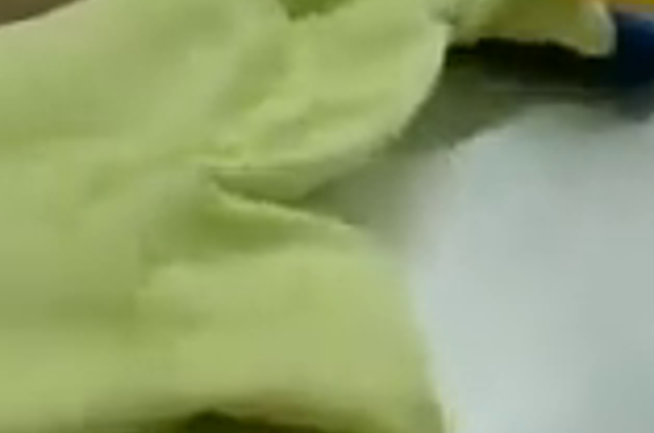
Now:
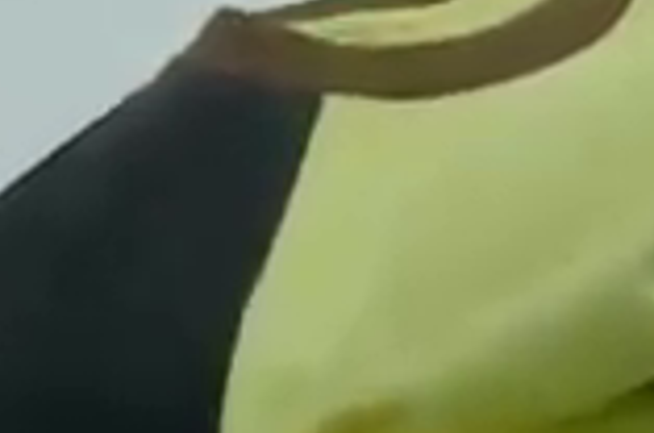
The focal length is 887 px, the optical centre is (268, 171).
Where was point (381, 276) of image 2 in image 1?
out of view
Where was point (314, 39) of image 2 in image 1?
out of view
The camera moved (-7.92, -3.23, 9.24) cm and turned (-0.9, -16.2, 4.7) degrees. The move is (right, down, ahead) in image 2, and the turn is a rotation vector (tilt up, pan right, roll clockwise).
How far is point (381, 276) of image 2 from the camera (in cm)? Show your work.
In image 1: out of view, so can't triangulate
Depth by eye ~ 15.5 cm
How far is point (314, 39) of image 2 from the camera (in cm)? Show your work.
In image 1: out of view, so can't triangulate
Depth by eye ~ 22.3 cm
